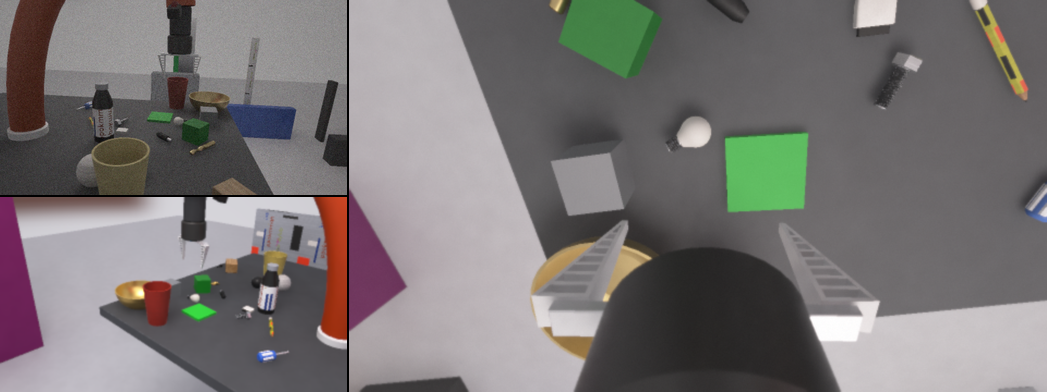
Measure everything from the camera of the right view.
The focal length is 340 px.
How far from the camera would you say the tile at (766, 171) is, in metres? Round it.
Relative to the camera, the tile at (766, 171) sits at a depth of 0.30 m.
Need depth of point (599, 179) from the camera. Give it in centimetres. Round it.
The distance between the lens and point (599, 179) is 27 cm.
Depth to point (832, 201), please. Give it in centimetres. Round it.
Seen from the camera, point (832, 201) lies at a depth of 32 cm.
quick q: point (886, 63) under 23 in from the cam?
yes
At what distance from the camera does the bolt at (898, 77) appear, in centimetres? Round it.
In camera coordinates, the bolt at (898, 77) has a depth of 26 cm.
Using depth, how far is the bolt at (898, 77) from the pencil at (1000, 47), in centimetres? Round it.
From the bolt at (898, 77) to the pencil at (1000, 47) it is 8 cm.
